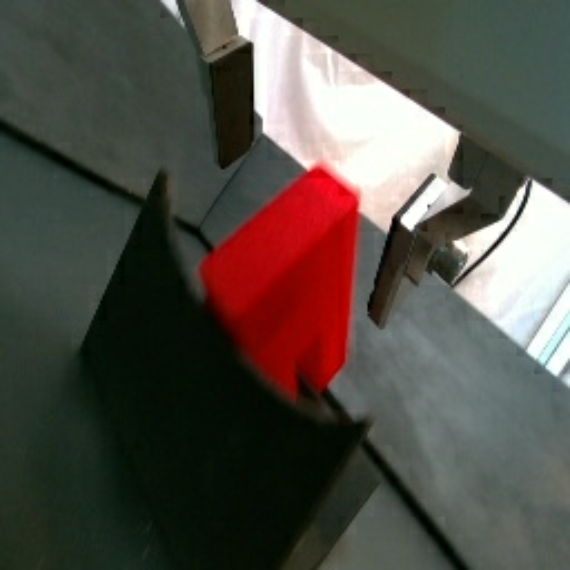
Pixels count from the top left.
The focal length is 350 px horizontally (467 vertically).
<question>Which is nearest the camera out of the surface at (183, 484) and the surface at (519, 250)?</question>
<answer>The surface at (183, 484) sits closer.</answer>
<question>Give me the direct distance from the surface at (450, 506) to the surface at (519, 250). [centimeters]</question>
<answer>I get 31.9 cm.</answer>
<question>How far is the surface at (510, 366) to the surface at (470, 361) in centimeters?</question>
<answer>My estimate is 4.2 cm.</answer>
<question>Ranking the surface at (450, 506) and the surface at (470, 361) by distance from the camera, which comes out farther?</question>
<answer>The surface at (470, 361) is the farther one.</answer>
